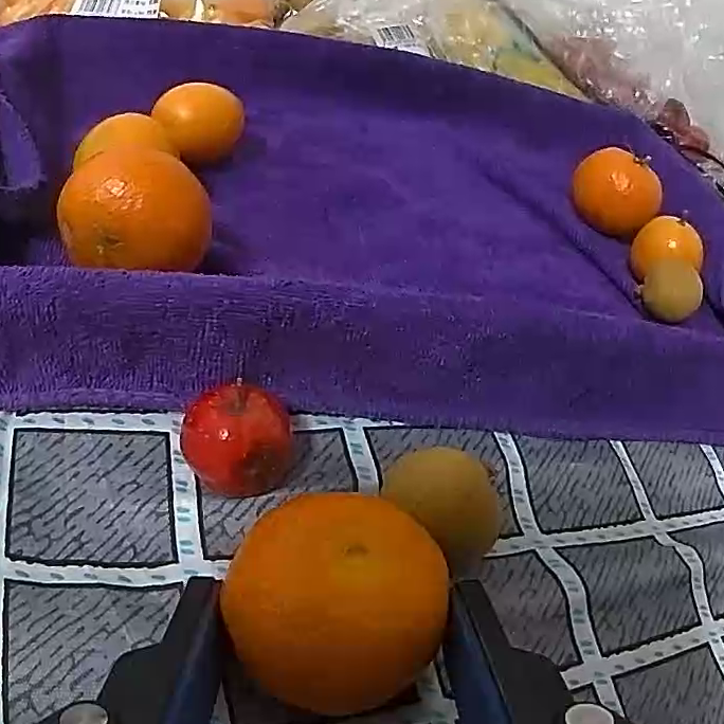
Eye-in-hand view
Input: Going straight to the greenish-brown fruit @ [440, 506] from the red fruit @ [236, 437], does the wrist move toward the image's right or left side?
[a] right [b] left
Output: [a] right
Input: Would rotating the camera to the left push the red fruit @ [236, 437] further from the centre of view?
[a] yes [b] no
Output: [b] no
